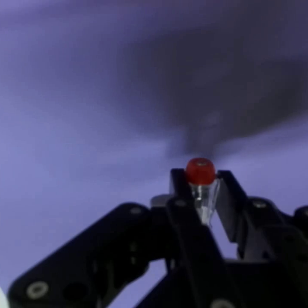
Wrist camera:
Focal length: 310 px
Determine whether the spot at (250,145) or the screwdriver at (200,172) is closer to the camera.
The screwdriver at (200,172)
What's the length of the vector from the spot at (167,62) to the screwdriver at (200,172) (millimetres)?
About 67 mm
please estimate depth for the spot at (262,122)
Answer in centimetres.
About 19.9 cm
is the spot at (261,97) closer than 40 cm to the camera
Yes
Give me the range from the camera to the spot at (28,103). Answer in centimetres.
About 18.4 cm
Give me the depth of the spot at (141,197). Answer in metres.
About 0.217 m
